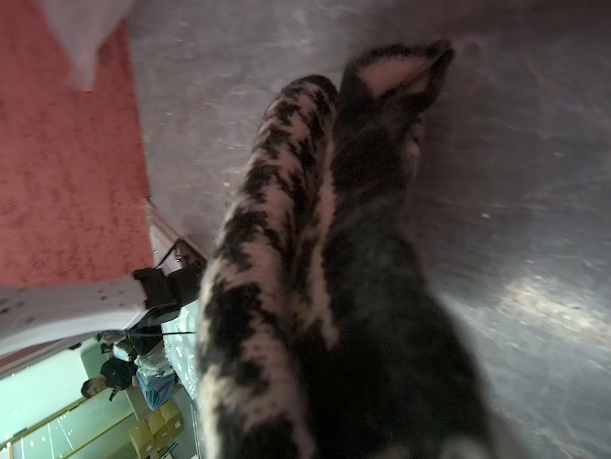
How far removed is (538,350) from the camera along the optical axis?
0.663 ft

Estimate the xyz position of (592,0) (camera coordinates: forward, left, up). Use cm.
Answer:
(15.0, -13.2, 9.9)

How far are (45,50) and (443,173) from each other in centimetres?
67.5

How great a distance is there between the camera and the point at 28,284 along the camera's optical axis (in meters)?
0.562

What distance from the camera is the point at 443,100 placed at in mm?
200

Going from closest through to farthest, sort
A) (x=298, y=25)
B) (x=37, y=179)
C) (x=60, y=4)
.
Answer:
1. (x=298, y=25)
2. (x=60, y=4)
3. (x=37, y=179)

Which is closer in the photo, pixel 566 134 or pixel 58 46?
pixel 566 134

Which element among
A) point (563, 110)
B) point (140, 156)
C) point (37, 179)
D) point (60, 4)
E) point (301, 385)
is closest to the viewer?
point (301, 385)

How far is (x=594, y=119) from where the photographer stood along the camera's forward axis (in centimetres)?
16.0

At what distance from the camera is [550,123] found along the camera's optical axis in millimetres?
171

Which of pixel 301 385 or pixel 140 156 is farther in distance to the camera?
pixel 140 156

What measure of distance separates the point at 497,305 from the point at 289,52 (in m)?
0.262

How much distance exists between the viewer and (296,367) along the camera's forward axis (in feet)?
0.203

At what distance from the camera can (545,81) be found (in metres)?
0.167

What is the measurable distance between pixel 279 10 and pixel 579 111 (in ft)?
0.786

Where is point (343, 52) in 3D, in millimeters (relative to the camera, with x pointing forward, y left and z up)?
(237, -29, 135)

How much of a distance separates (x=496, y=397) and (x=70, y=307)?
0.404 metres

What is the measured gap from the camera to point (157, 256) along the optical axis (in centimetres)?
73.4

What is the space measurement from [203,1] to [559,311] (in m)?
0.449

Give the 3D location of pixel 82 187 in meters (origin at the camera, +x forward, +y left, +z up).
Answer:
(0.570, 0.504, 0.089)

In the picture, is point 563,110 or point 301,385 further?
point 563,110

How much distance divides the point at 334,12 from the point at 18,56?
0.576m

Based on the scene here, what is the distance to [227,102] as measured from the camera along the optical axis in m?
0.359
